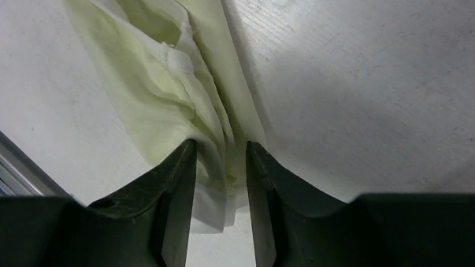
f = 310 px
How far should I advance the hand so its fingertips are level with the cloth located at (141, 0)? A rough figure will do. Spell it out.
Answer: Five centimetres.
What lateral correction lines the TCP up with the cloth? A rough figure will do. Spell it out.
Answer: Four centimetres left.
